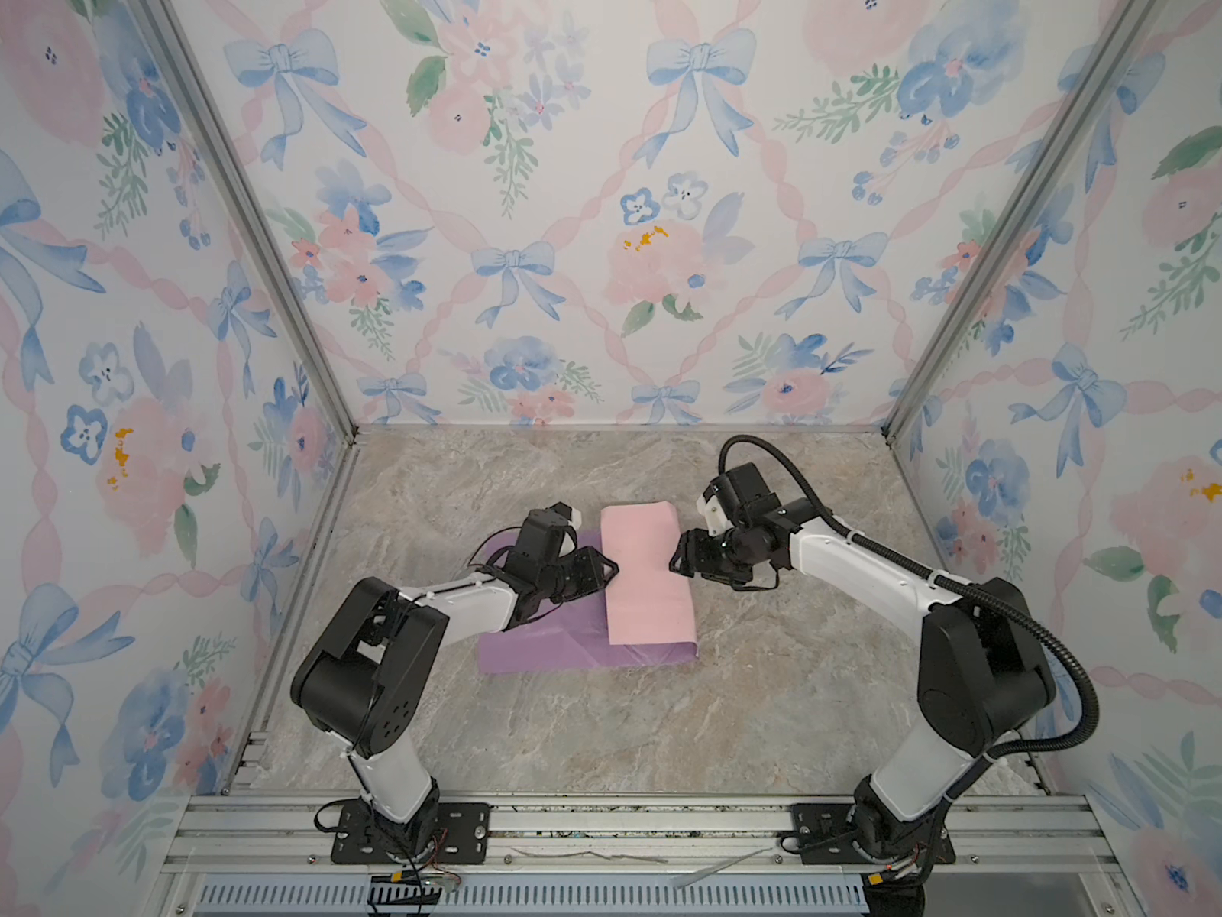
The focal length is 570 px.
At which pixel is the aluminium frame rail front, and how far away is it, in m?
(537, 835), 0.770 m
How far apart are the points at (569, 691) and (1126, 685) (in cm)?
73.4
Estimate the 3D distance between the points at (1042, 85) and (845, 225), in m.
0.284
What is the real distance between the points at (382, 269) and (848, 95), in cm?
77.5
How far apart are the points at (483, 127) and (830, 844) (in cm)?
110.2
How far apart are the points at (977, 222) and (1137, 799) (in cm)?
85.9
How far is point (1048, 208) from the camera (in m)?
0.877
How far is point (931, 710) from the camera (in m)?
0.512
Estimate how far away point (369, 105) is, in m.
0.814
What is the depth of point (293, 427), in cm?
107.7
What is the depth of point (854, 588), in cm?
58.5
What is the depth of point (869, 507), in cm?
112.5
